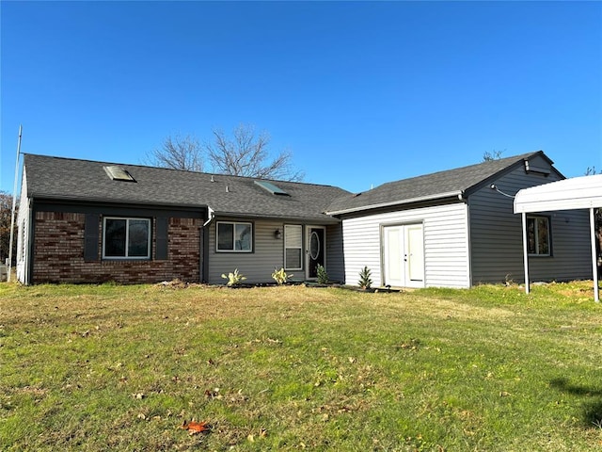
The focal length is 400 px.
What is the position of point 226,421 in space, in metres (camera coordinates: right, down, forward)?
(-0.55, 1.43, 2.95)

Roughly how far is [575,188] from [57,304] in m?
12.3

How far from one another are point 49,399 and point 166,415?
108 centimetres

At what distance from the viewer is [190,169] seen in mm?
33750

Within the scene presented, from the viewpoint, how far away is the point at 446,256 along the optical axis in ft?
39.1

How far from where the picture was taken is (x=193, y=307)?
8148 millimetres

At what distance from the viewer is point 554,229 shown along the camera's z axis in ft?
46.4

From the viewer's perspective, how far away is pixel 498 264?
12055 millimetres

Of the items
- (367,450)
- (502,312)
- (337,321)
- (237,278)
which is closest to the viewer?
(367,450)

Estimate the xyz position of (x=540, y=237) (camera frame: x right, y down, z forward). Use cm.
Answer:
(821, 40, 1379)

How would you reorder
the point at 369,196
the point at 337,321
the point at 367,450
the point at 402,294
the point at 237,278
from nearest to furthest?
the point at 367,450
the point at 337,321
the point at 402,294
the point at 237,278
the point at 369,196

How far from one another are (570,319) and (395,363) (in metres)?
4.69

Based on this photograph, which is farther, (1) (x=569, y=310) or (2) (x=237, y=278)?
(2) (x=237, y=278)

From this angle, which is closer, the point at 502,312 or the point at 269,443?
the point at 269,443

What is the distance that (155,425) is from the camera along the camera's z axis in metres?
2.88

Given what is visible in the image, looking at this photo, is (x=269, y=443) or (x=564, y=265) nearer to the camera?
(x=269, y=443)

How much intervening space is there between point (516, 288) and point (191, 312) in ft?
28.3

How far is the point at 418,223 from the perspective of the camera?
12.9 m

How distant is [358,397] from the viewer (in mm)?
3389

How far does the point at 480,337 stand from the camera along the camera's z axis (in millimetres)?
5516

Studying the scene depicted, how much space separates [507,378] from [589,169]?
1043 inches

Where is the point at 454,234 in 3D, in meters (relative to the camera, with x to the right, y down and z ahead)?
(4.46, 0.23, 11.66)

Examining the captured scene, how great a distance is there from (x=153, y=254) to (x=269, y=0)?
900 cm
